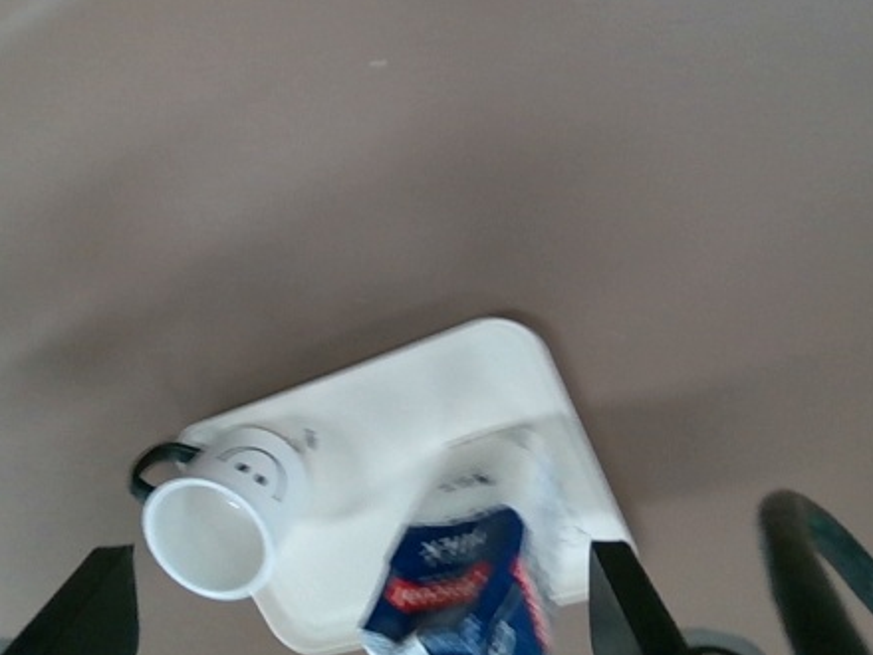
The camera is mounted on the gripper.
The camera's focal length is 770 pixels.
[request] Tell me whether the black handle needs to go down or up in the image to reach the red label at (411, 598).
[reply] down
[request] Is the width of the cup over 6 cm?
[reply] yes
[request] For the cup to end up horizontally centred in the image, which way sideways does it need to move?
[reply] right
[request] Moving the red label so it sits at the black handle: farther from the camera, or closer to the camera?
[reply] farther
